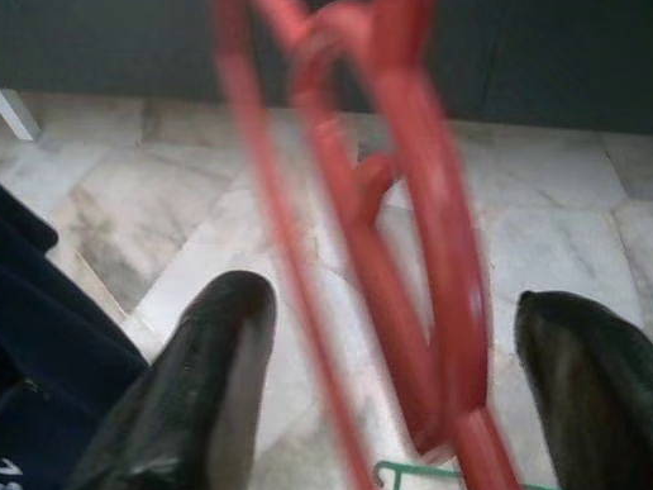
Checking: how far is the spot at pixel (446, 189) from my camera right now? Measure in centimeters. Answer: 9.2 centimeters
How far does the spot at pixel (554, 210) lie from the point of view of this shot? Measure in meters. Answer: 1.043 meters
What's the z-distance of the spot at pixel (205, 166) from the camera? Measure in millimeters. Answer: 1164 millimeters
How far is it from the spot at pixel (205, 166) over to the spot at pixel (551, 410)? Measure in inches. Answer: 44.8 inches
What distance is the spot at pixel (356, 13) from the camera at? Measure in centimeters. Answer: 11.4 centimeters
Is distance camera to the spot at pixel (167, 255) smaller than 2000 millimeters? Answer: yes
